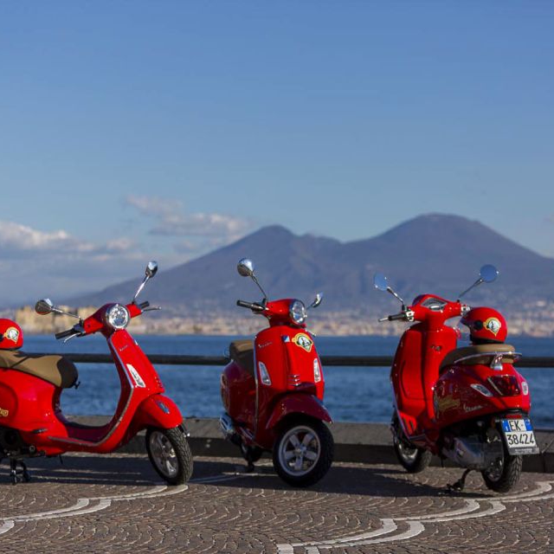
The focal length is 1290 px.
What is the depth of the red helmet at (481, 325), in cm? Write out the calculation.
Opposite edges: (461, 323), (506, 323)
Physical size ≈ 31.8 cm
Size in pixels = 506 - 461 = 45 px
Distance = focal length × physical size / size in pixels = 1290 × 31.8 / 45 = 911.6 cm
